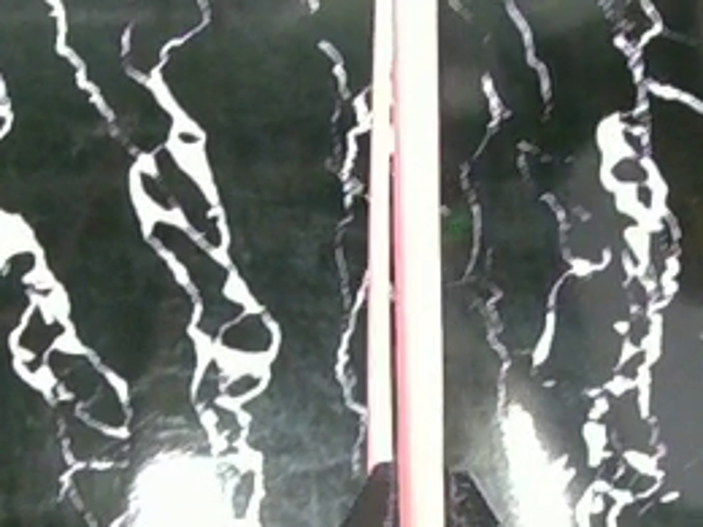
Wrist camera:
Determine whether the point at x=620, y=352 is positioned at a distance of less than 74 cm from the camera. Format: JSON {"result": true}
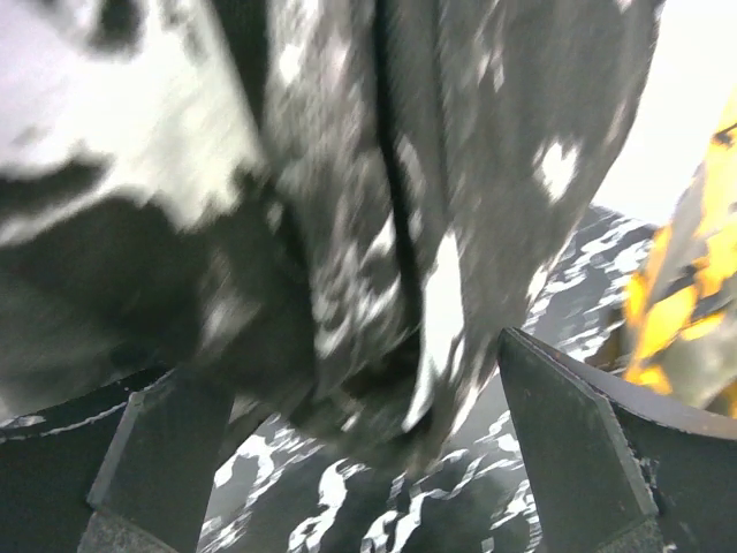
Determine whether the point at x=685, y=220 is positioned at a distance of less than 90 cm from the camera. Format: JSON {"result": true}
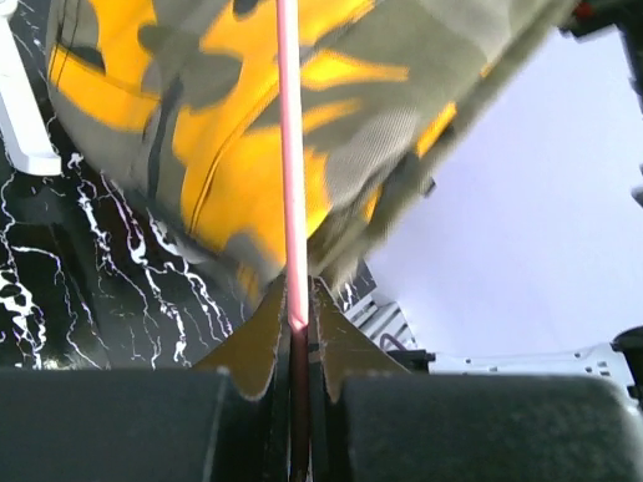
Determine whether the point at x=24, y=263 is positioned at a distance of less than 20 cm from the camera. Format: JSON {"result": false}
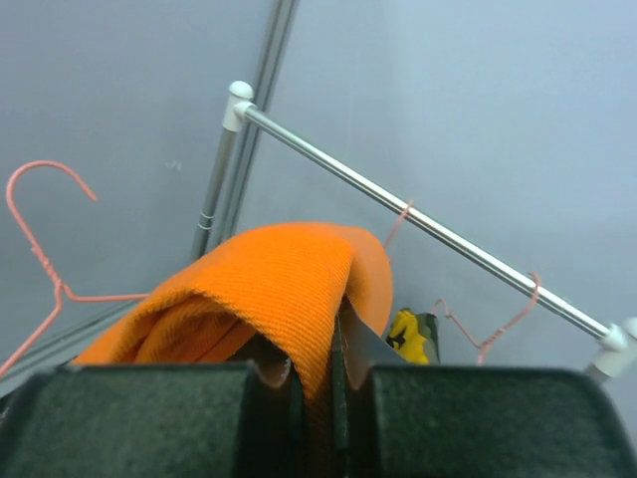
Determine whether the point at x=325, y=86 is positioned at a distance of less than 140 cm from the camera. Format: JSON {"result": true}
